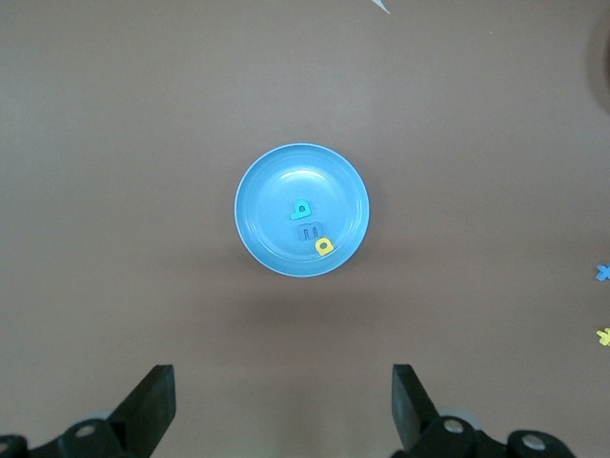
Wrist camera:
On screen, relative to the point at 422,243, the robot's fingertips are lower.
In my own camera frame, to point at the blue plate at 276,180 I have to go up.
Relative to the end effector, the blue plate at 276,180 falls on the left.
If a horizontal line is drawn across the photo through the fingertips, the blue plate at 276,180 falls above it.
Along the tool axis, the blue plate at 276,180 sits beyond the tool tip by 40 cm.
